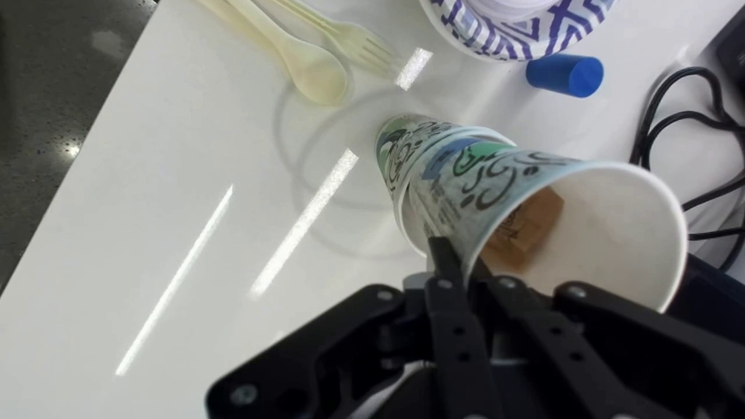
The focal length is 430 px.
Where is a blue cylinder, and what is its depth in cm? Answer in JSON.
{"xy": [564, 74], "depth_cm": 31.7}
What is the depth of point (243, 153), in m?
0.340
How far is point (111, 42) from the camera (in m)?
1.018
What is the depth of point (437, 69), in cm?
34.6
